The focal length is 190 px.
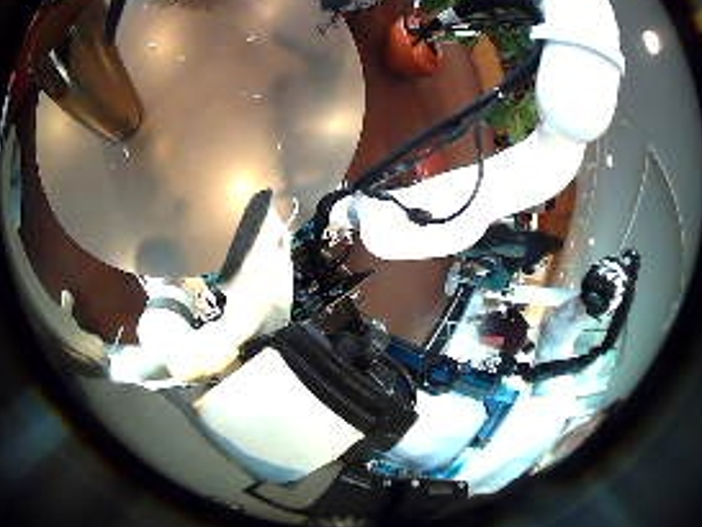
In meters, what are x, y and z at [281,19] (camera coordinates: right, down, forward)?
(-0.185, -0.544, 0.189)

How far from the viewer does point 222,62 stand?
19.1cm

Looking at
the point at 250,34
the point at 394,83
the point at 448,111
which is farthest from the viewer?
the point at 448,111

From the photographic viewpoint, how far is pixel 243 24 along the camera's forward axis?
0.158 meters

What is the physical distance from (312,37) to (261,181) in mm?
414

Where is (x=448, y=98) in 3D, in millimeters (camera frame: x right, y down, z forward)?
(1620, -2391, 2066)

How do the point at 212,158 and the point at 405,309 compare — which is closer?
the point at 212,158

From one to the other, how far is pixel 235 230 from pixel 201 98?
0.263 meters

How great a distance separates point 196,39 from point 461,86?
439.7cm

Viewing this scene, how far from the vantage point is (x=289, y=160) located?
36.2 centimetres

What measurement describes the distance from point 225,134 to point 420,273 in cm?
239.5

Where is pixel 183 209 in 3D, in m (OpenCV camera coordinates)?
(-0.299, -0.062, 0.277)

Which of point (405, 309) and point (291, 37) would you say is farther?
point (405, 309)

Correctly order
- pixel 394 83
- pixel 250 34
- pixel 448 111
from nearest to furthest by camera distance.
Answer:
pixel 250 34
pixel 394 83
pixel 448 111

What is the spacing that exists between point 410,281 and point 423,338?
1224 mm

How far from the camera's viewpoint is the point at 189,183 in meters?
0.266

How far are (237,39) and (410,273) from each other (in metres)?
2.313

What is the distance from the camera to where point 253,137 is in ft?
0.982

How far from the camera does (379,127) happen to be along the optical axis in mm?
1385

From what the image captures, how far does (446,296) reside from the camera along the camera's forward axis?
3136mm

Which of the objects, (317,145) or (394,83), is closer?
(317,145)

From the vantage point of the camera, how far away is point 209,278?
0.397m

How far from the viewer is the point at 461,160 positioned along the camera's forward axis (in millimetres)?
2619
